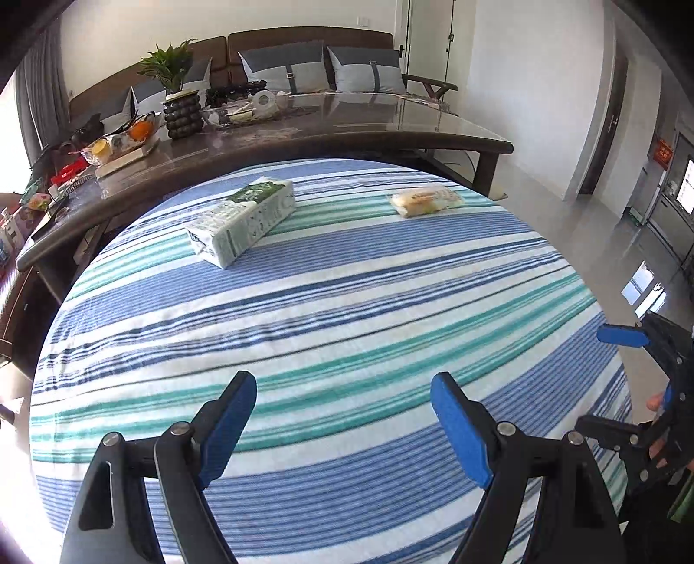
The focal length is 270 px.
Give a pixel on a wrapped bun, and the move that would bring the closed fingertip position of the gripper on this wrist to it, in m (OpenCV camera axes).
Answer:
[427, 200], offset (0.099, -0.150, 0.152)

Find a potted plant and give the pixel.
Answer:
(171, 65)

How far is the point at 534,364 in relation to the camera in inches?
6.75

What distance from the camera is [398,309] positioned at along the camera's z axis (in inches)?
8.11

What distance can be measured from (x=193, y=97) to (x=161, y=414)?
0.71 metres

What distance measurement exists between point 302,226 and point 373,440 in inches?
8.56

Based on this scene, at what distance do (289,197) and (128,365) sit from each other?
0.763 ft

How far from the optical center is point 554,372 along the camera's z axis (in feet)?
0.54

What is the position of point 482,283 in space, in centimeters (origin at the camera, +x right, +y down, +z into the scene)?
(13.3, -1.5, 22.8)

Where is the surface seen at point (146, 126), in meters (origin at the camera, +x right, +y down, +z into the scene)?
(-0.473, -0.419, 0.407)

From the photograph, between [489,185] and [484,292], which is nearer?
[484,292]

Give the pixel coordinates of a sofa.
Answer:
(312,47)

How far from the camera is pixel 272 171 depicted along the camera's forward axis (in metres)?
0.38

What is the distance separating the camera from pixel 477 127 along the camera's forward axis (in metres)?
0.62

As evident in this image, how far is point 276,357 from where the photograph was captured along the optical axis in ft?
0.58

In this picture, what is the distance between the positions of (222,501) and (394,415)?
0.12 m

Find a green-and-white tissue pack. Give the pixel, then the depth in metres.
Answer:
(243, 221), 0.227 metres

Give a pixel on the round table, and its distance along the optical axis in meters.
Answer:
[347,313], 0.203 meters

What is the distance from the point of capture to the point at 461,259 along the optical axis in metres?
0.25

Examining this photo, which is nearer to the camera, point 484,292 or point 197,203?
point 484,292

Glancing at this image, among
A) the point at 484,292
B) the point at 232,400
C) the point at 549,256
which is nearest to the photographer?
the point at 232,400

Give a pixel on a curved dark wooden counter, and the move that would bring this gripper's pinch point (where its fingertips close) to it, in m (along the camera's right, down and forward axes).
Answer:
(303, 139), offset (-0.068, -0.316, 0.272)

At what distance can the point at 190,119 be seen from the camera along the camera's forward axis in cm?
47.8
